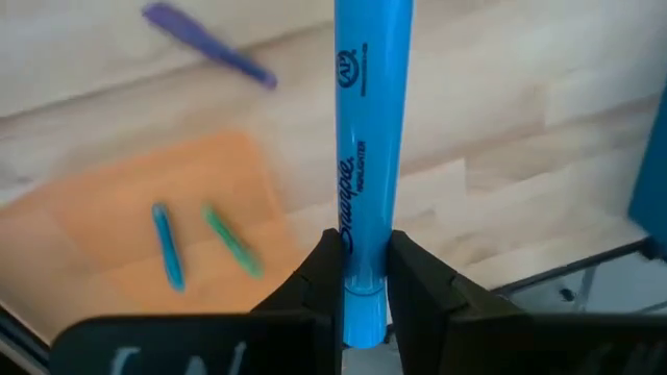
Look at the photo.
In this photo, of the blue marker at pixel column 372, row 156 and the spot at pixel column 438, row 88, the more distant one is the spot at pixel column 438, row 88.
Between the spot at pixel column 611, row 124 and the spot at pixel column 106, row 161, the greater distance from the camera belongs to the spot at pixel column 611, row 124.
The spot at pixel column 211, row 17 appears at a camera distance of 21.5 centimeters.
